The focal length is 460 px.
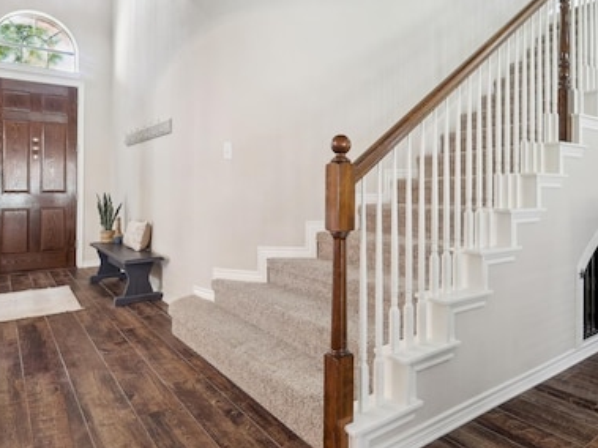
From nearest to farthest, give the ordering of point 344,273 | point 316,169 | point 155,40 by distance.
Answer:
1. point 344,273
2. point 316,169
3. point 155,40

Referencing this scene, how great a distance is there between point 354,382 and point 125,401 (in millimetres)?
1348

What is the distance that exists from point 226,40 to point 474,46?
213 centimetres

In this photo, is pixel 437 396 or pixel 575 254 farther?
pixel 575 254

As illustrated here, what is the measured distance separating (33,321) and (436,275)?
352 cm

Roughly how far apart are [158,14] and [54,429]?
4.03m

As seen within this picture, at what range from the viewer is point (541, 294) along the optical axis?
249 centimetres

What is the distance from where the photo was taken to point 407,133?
189 centimetres

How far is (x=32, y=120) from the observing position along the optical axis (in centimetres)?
635

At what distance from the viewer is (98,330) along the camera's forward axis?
3.86 meters

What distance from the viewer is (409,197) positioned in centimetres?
196

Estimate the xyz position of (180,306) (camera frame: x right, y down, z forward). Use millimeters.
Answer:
(-857, 605, 3680)

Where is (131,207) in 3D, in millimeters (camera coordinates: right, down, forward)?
(-1942, -224, 5807)

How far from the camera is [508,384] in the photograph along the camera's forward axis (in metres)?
2.35

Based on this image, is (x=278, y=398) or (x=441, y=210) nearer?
(x=278, y=398)

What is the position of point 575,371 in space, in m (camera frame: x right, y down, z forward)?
(1.65, 0.88, 2.64)

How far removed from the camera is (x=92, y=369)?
10.0ft

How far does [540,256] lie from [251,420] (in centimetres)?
174

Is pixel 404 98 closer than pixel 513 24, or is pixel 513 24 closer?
pixel 513 24

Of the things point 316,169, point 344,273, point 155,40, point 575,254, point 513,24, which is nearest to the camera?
point 344,273

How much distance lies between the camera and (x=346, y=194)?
1776 mm

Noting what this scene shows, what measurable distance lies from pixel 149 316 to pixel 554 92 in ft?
11.8

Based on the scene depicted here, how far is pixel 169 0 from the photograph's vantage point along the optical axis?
454cm
